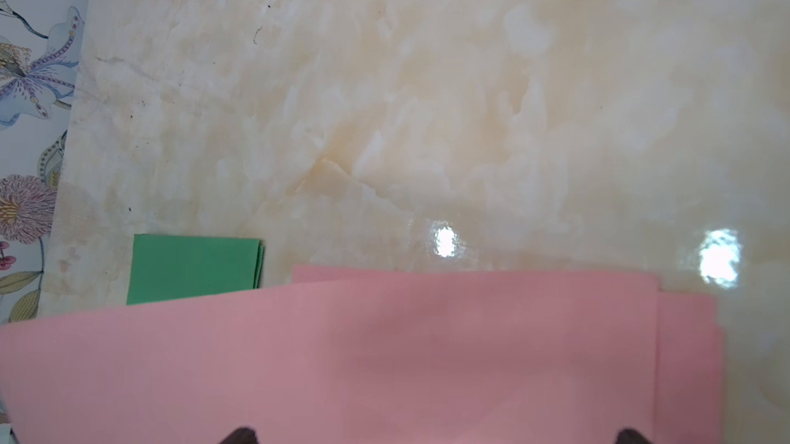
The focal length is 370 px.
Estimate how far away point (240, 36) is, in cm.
26.9
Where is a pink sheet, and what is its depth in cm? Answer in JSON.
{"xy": [690, 338], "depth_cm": 10.5}
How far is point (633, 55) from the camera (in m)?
0.12
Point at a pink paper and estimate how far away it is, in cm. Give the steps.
Pixel: (121, 404)
Endpoints: (16, 430), (650, 428)
Size in the image = √((650 − 16)² + (430 − 428)²) = 634 px
True size ≈ 18.0 cm
Depth = focal length × true size ÷ size in the image = 370 × 18.0 ÷ 634 = 10.5 cm
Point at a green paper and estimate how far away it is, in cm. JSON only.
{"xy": [179, 267], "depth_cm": 27.7}
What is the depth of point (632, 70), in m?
0.12
